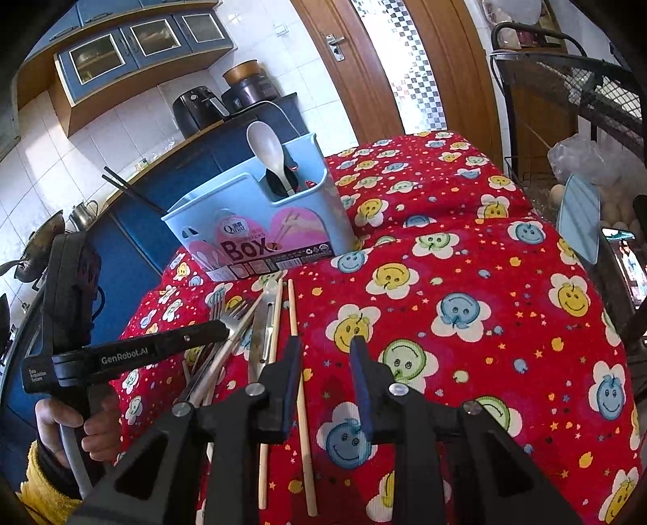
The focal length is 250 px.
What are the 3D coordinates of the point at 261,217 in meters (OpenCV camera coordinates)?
(-0.056, -0.056, 0.213)

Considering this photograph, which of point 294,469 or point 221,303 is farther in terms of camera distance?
point 221,303

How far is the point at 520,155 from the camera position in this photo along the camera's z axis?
1.041 ft

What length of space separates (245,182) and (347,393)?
0.176 meters

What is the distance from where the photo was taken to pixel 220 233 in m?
0.230

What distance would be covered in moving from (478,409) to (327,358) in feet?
0.358

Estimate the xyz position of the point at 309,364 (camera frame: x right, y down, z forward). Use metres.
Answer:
(-0.010, 0.056, 0.160)

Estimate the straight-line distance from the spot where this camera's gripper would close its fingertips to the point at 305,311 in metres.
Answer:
0.070

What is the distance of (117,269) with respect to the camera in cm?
57.4

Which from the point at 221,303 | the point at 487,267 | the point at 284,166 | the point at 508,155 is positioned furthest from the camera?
the point at 508,155

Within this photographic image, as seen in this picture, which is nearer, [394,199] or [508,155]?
[394,199]

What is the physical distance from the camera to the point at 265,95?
43.07 inches

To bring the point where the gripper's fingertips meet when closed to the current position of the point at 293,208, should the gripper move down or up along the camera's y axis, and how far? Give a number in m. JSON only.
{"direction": "up", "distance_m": 0.098}

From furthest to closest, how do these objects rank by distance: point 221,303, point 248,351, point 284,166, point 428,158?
1. point 428,158
2. point 221,303
3. point 284,166
4. point 248,351

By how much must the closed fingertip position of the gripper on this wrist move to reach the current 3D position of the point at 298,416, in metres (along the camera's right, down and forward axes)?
(-0.017, 0.046, 0.004)

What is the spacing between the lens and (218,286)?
28.4 centimetres

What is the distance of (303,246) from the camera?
9.19 inches

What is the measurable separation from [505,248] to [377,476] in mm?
181

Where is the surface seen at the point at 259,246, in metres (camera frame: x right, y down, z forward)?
(-0.064, -0.033, 0.238)

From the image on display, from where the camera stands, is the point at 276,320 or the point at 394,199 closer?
the point at 276,320

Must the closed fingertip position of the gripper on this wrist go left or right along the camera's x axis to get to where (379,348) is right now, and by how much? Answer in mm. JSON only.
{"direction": "right", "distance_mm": 33}

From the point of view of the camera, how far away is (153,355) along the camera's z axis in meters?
0.122

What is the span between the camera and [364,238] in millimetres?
270

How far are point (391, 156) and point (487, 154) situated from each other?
3.856 feet

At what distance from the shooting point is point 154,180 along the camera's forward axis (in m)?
0.649

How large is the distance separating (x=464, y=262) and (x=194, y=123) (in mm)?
1304

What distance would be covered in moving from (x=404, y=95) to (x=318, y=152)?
1.277 m
